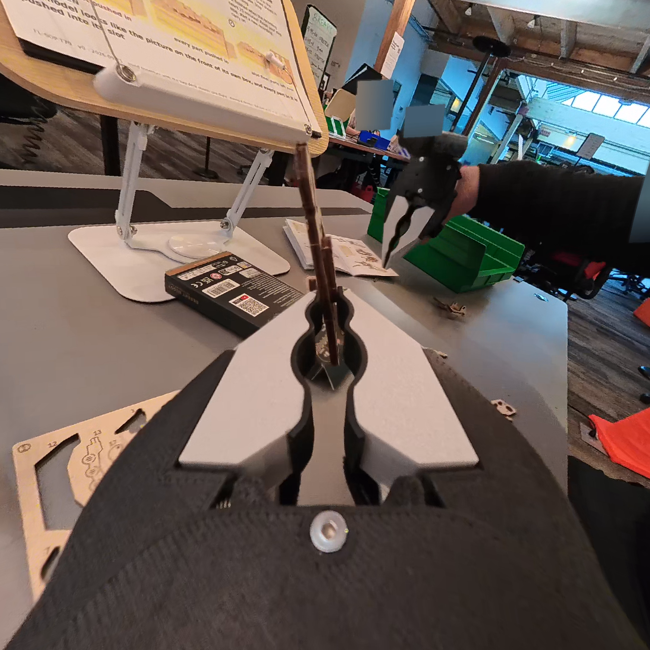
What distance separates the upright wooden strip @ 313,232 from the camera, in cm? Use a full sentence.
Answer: The camera sees the upright wooden strip @ 313,232 at a depth of 10.6 cm.
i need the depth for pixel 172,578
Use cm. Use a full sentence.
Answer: The distance from the camera to pixel 172,578 is 4.5 cm.
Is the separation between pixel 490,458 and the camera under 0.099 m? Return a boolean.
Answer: True
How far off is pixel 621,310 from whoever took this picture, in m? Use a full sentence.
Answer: The camera sees pixel 621,310 at a depth of 3.992 m.
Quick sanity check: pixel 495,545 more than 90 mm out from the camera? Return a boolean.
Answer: False
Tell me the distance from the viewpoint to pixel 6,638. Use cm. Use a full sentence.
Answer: From where the picture was taken, pixel 6,638 is about 12.2 cm away.
